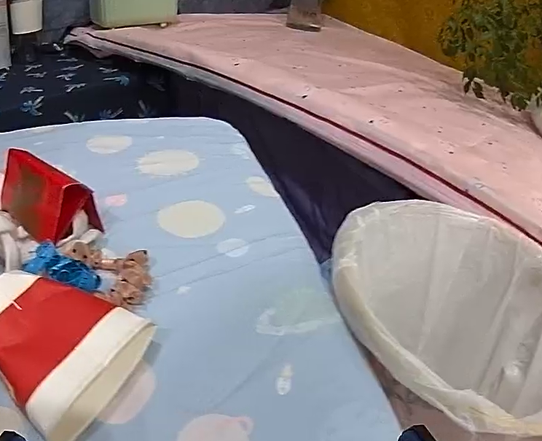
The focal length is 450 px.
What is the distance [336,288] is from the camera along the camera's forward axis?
11.93 inches

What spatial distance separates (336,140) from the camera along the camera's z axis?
1.742 ft

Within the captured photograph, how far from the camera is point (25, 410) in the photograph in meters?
0.184

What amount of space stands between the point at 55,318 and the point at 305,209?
2.100 ft

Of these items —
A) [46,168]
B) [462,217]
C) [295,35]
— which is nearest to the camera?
[46,168]

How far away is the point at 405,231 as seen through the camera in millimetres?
413

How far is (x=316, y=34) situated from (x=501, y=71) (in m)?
0.565

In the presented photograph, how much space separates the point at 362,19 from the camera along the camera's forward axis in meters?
1.228

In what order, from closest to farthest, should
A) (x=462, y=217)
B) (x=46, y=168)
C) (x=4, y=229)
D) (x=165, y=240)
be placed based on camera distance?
(x=4, y=229) < (x=46, y=168) < (x=165, y=240) < (x=462, y=217)

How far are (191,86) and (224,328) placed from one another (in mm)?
726

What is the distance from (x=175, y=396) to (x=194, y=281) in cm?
9.4

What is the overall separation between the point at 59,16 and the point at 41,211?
3.001ft

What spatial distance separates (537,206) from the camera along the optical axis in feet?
1.394

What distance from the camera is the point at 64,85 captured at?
0.777m

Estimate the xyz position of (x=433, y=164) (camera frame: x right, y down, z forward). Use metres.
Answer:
(0.172, -0.064, 0.458)

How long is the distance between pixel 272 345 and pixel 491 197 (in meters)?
0.290

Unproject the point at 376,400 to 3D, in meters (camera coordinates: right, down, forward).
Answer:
(0.063, 0.100, 0.238)

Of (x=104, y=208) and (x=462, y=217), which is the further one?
(x=462, y=217)

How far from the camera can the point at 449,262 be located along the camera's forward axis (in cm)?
43.6

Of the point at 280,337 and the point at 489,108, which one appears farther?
the point at 489,108

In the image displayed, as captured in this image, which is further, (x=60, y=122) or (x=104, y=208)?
(x=60, y=122)

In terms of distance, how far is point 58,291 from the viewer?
22.4cm

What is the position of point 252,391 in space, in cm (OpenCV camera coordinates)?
(-0.9, 9.2, 23.3)
